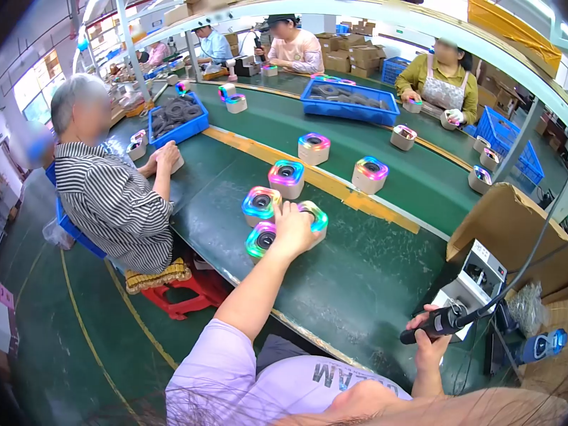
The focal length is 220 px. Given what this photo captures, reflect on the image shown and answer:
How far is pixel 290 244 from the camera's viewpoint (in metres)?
0.396

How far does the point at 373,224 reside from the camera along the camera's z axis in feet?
1.828

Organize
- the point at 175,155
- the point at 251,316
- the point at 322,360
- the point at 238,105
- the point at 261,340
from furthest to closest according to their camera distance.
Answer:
the point at 238,105 > the point at 175,155 > the point at 261,340 > the point at 251,316 > the point at 322,360

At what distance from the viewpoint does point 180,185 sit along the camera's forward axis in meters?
0.711

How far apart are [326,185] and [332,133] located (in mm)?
307

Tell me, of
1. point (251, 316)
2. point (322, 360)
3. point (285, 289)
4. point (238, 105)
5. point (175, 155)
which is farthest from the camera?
point (238, 105)

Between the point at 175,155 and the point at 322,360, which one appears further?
the point at 175,155

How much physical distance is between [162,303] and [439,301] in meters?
1.115

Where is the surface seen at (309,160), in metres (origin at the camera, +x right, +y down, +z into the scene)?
(0.080, -0.170, 0.691)

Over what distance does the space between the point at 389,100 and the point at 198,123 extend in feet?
2.945

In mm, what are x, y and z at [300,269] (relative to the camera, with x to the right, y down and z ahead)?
(39, 134, 509)

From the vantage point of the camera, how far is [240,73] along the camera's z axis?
1.287 meters

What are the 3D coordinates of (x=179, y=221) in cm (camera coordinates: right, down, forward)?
(-32.2, 2.4, 61.7)

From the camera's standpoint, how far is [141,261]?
625mm

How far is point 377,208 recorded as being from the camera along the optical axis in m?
0.579

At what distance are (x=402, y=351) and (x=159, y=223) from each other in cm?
69.3

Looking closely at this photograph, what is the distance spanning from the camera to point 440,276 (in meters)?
0.444

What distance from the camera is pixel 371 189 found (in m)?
0.605

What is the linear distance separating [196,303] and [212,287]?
0.132 m

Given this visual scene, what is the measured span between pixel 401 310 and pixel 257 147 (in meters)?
0.693

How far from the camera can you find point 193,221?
0.608 meters

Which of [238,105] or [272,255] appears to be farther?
[238,105]

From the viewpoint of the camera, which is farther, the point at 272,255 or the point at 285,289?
the point at 285,289
